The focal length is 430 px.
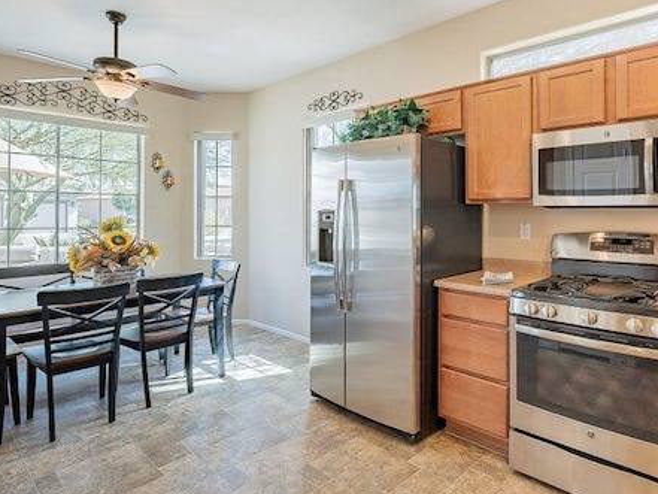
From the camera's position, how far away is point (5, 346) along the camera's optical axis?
2.85 m

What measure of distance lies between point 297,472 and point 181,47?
11.9 feet

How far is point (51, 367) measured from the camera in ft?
9.34

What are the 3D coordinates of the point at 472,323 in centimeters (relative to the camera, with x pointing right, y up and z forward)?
(86, -45, 250)

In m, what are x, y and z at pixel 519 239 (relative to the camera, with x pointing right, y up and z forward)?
(1.33, 0.05, 2.85)

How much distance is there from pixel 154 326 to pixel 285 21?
2.59 meters

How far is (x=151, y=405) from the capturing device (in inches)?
131

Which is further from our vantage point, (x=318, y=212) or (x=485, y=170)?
(x=318, y=212)

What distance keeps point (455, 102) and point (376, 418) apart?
2187mm

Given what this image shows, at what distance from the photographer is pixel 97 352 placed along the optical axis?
10.0 feet

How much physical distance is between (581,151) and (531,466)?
1.71m

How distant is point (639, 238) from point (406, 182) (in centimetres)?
135

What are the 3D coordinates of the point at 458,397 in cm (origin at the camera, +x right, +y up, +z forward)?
(80, -91, 260)

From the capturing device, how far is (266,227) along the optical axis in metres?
5.27

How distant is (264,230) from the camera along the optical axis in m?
5.30

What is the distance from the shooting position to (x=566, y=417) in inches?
81.4

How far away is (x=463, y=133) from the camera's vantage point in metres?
2.85

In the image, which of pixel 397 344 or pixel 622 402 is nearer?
pixel 622 402

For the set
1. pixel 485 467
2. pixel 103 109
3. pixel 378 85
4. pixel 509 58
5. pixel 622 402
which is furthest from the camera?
pixel 103 109

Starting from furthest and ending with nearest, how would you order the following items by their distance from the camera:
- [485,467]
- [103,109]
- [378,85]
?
[103,109]
[378,85]
[485,467]

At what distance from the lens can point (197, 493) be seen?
2.30 meters

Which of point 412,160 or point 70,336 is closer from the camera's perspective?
point 412,160

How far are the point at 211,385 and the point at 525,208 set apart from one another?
2.79 m
